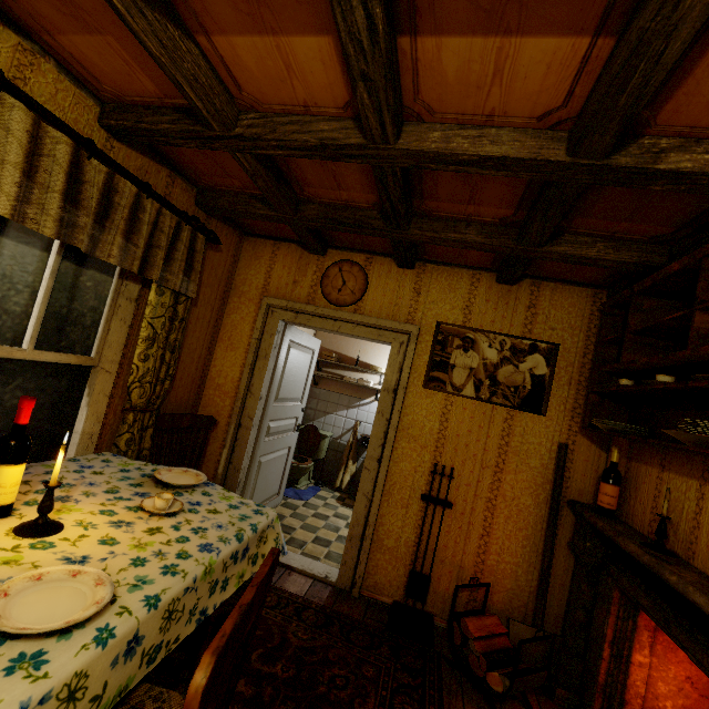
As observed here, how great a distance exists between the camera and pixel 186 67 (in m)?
1.47

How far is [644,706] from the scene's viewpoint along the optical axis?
2033mm

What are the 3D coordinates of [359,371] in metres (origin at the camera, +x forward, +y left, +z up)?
(5.90, -0.08, -0.29)

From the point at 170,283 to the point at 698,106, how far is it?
2.83 m

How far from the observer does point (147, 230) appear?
2266 millimetres

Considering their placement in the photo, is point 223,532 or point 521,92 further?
point 223,532

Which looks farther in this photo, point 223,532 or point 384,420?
point 384,420

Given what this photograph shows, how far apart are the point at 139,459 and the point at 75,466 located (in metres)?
0.66

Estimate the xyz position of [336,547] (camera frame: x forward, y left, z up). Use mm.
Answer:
(3670, 189, -2001)

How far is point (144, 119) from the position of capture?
1.95 meters

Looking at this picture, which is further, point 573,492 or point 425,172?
point 573,492

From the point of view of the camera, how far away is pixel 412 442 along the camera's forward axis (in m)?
3.01

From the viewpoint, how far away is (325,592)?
9.45 feet

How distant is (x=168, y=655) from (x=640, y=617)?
2.71m

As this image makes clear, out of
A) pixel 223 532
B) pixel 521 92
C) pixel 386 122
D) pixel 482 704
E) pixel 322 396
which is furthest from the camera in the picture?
pixel 322 396

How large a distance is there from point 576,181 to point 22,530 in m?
2.65

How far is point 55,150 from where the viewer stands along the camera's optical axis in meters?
1.66

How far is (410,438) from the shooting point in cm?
302

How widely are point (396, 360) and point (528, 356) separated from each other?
3.56ft

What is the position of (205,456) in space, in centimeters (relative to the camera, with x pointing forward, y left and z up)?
(339, 143, -98)

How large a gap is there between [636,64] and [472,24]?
508mm

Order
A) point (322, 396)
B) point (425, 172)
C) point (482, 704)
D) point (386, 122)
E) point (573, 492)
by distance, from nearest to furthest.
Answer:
1. point (386, 122)
2. point (425, 172)
3. point (482, 704)
4. point (573, 492)
5. point (322, 396)

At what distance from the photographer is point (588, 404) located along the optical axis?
2.55 m
